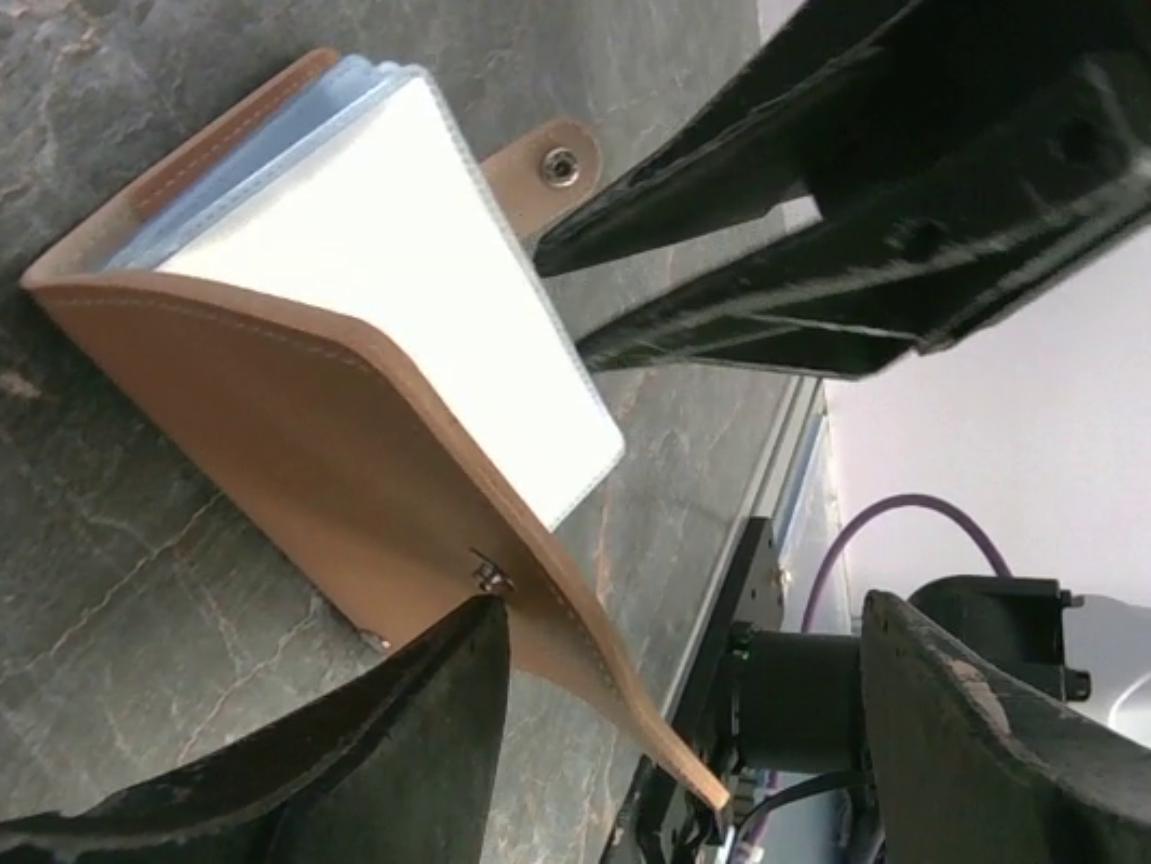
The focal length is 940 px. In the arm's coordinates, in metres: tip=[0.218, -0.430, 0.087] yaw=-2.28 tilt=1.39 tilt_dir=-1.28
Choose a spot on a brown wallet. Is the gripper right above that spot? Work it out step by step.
Brown wallet: pixel (279, 389)
Going straight down, the gripper lands at: (341, 610)
Offset right in the picture ≈ -0.050 m
Offset up in the picture ≈ 0.029 m
Picture right, in the arm's axes = (cos(yaw), sin(yaw)) = (cos(-2.28), sin(-2.28)) = (-0.651, -0.759)
Picture up, in the arm's axes = (-sin(yaw), cos(yaw)) = (0.759, -0.651)
Move = offset right × picture right + offset up × picture up = -0.050 × (-0.651, -0.759) + 0.029 × (0.759, -0.651) = (0.055, 0.019) m
Goal = tip + move = (0.218, -0.430) + (0.055, 0.019) = (0.273, -0.411) m
Distance to move = √(0.055² + 0.019²) = 0.058 m
Lined up (within 0.02 m)? 0.058 ≥ 0.02, so no
